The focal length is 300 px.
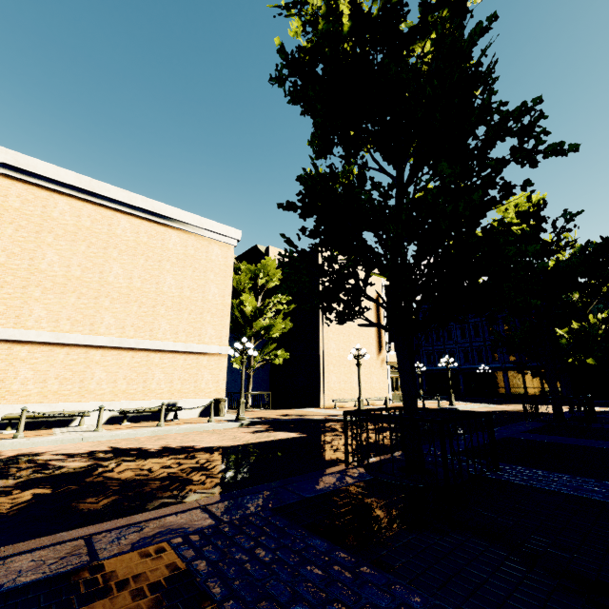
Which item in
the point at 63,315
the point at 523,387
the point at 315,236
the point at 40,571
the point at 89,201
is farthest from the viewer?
the point at 523,387

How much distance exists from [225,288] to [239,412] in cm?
693

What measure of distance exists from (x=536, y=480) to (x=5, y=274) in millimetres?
16796

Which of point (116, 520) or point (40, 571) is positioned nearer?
point (40, 571)

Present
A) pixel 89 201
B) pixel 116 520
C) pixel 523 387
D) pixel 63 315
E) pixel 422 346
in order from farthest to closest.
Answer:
pixel 422 346, pixel 523 387, pixel 89 201, pixel 63 315, pixel 116 520

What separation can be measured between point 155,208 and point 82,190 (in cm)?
296

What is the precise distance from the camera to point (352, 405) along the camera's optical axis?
22.0m

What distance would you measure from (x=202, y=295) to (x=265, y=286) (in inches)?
243

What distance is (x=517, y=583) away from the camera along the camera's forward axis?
2.52 meters

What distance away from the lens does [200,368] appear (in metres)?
15.4

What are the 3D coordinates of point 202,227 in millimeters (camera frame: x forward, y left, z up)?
(16672, 5601, 4194)

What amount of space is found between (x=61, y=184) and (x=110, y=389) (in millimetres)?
8979

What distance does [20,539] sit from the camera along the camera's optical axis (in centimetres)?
346

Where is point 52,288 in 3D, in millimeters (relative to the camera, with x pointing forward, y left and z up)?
(12180, 10067, 628)

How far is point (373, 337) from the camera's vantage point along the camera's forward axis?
2512 centimetres

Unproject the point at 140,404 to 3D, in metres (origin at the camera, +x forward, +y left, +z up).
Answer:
(13.28, 7.16, -4.38)

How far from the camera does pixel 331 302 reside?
5156mm

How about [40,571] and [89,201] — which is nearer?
[40,571]

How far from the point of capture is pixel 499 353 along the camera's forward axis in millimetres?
35906

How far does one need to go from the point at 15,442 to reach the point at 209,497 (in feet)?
25.6

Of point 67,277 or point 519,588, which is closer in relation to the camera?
point 519,588

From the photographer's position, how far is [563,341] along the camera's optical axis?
65.4 feet

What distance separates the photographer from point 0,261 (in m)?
11.3
